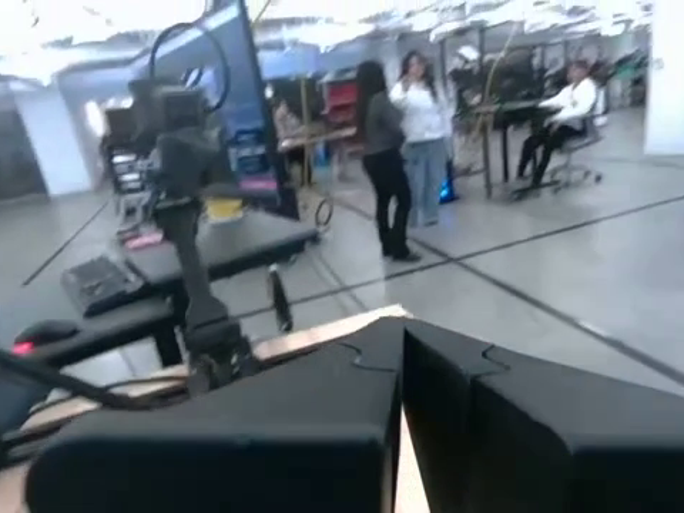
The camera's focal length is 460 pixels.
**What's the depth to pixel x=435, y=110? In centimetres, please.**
Pixel x=435, y=110 appears at a camera distance of 395.5 centimetres.

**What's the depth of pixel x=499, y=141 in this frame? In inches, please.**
Seen from the camera, pixel x=499, y=141 lies at a depth of 204.6 inches.

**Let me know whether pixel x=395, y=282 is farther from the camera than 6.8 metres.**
no

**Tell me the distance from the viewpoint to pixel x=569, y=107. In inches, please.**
Pixel x=569, y=107 lies at roughly 187.8 inches from the camera.

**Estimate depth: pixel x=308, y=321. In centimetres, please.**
Measured from the camera, pixel x=308, y=321 is 300.2 centimetres away.

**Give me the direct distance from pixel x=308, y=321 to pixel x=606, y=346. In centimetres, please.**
A string stretched from pixel x=308, y=321 to pixel x=606, y=346 would measure 170.6 centimetres.

